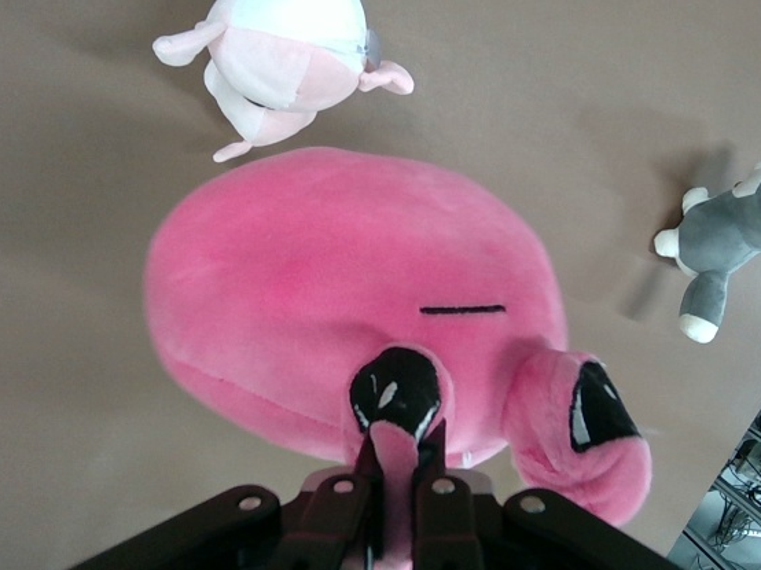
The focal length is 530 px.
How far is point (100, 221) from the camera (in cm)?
45.6
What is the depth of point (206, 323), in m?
0.181
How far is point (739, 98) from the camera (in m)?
0.725
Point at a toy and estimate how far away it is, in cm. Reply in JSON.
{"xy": [338, 290], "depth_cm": 18.1}
